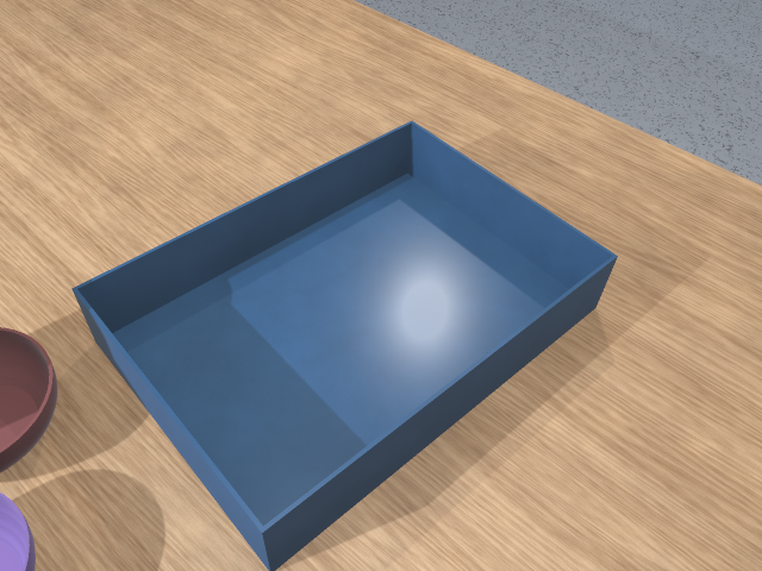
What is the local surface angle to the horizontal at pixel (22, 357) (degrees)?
Approximately 64°

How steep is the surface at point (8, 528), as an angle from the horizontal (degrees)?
Approximately 57°

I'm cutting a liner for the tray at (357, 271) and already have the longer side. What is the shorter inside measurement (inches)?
Approximately 7 in

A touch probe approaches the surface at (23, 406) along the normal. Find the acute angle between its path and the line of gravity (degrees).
Approximately 0°

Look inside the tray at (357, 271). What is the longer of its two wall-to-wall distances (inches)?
Approximately 10 in

